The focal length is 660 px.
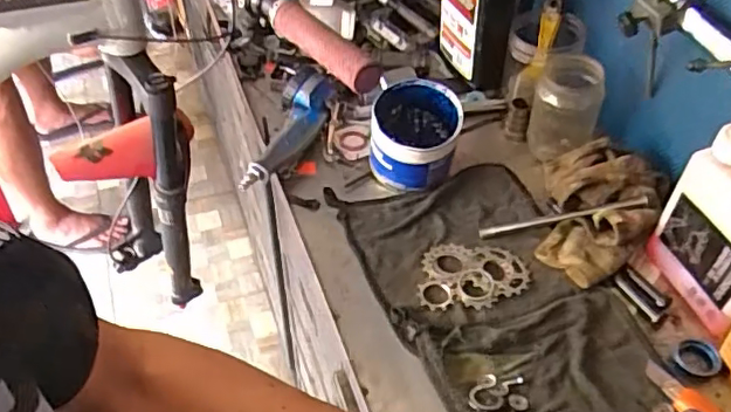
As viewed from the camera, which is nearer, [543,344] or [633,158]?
[543,344]

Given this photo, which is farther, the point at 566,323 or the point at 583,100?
the point at 583,100

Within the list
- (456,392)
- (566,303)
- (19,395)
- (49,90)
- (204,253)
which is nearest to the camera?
(19,395)

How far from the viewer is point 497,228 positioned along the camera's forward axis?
0.749 metres

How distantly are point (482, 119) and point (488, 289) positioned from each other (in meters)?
0.269

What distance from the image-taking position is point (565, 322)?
66.1 centimetres

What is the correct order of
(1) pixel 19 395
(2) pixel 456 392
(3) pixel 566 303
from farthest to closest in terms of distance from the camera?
(3) pixel 566 303
(2) pixel 456 392
(1) pixel 19 395

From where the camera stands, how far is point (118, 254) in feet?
3.806

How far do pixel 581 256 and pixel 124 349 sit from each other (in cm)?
48.7

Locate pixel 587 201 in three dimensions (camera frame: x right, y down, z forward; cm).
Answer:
(24.1, -0.4, 73.1)

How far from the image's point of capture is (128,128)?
0.936 meters

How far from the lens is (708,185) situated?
61.4 centimetres

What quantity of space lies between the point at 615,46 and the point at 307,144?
0.366 metres

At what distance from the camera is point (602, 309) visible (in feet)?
2.219

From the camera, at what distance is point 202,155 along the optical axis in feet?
6.810

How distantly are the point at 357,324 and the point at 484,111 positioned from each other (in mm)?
361

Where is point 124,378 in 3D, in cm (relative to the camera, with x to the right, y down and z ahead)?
(-14.1, 10.1, 37.8)

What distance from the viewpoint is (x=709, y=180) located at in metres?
0.611

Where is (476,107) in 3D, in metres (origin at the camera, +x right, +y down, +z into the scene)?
(0.144, -0.128, 0.872)

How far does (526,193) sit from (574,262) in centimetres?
11.7

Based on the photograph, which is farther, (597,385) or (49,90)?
(49,90)

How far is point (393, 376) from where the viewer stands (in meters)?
0.629
